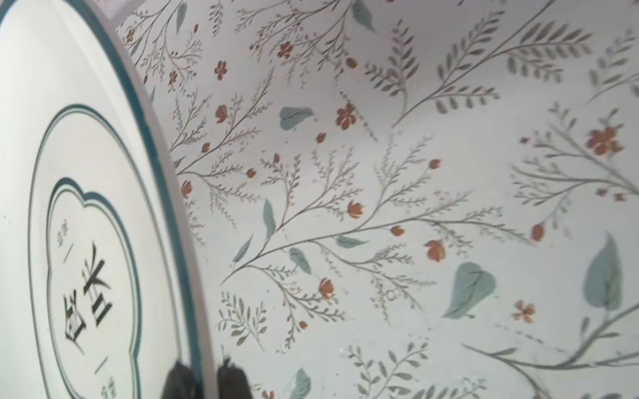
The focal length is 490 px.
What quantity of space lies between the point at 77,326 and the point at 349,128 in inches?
9.32

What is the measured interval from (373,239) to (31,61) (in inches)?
9.42

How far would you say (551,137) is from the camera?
11.08 inches

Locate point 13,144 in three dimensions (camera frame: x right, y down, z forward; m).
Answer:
(-0.114, -0.018, 0.161)

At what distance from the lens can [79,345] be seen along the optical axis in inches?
5.84

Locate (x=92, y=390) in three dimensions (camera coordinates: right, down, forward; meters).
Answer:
(-0.070, 0.055, 0.146)

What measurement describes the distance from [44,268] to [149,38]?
0.39 metres

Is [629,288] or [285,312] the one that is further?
[285,312]

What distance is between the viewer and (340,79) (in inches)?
13.93

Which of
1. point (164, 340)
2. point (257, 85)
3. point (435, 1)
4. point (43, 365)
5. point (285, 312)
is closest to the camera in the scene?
point (164, 340)

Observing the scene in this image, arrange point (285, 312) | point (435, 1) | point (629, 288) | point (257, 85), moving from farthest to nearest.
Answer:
point (257, 85)
point (285, 312)
point (435, 1)
point (629, 288)

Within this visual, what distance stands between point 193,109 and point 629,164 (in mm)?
320

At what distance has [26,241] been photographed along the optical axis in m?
0.17

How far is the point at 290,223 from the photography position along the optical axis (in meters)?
0.37

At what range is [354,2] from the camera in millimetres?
352

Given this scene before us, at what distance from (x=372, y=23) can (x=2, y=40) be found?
0.837 feet

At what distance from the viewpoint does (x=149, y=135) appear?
8.3cm

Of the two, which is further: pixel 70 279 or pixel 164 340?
pixel 70 279

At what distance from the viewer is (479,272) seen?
0.30 metres

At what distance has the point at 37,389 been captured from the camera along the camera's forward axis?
174mm

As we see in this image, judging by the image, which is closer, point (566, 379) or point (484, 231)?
point (566, 379)

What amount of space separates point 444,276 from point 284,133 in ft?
0.48

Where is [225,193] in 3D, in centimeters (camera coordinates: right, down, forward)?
(-8.1, -0.5, 40.9)
